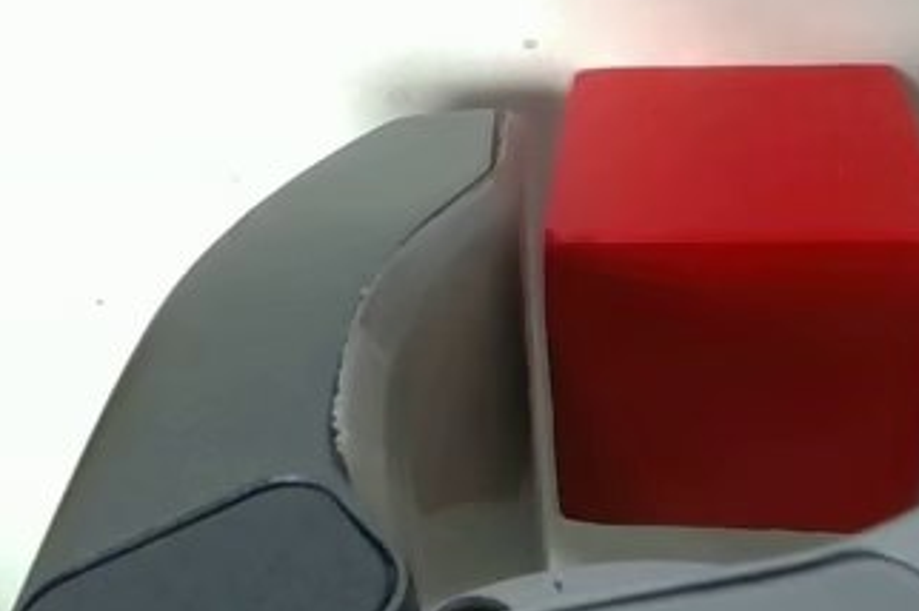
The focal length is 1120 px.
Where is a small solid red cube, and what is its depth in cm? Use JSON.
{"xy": [752, 295], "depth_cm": 10.4}
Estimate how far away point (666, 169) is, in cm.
11.5
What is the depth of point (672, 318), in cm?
10.7
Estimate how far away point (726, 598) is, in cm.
6.0
